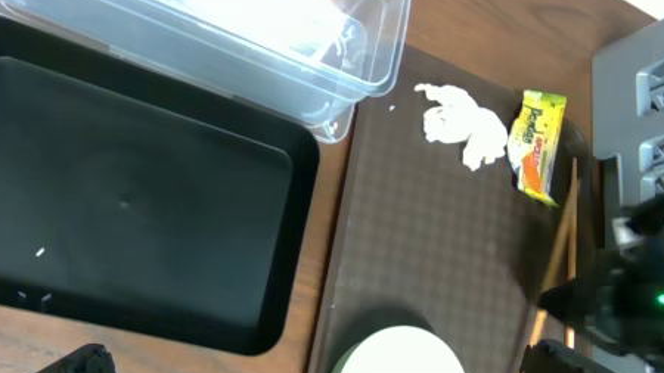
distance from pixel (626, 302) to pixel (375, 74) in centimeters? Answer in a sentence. It comes to 25 cm.
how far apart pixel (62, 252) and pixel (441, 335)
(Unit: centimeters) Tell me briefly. Around 32 cm, point to point.
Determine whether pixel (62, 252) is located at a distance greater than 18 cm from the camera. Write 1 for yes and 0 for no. 1
